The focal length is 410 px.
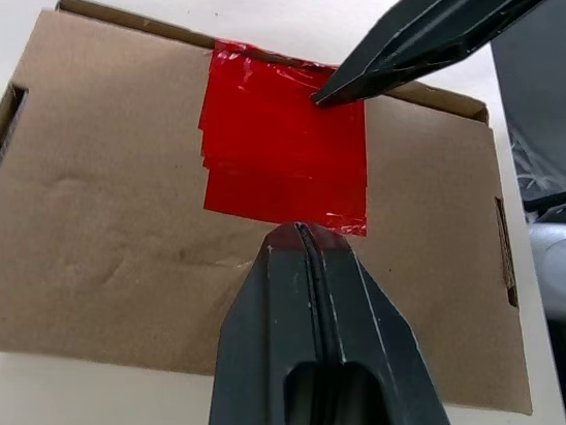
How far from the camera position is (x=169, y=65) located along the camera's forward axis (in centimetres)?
11.0

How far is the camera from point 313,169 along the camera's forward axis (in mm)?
111

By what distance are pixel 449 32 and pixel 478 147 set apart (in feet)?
0.137

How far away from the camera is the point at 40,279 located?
8.4cm

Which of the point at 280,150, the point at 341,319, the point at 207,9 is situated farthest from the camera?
the point at 207,9

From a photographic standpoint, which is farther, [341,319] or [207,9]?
[207,9]

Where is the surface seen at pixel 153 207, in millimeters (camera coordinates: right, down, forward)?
(-31, -1, 96)

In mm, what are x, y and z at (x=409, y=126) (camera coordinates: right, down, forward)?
(38, -26, 123)

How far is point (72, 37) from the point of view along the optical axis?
4.13 inches

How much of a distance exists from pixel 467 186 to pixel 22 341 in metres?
0.119

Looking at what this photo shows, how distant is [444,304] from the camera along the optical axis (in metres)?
0.107

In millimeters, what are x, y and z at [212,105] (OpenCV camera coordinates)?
(-19, -29, 109)

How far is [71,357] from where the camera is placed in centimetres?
8.2

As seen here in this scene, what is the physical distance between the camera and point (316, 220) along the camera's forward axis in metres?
0.106

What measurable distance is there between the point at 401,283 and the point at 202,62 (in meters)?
0.081

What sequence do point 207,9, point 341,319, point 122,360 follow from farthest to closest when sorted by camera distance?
1. point 207,9
2. point 122,360
3. point 341,319

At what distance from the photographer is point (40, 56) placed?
0.101 metres

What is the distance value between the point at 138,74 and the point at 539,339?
0.186 m

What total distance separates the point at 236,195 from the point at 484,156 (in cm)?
8.0

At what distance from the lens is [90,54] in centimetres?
10.5

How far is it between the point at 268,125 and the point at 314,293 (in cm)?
5.9

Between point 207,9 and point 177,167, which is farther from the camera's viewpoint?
point 207,9
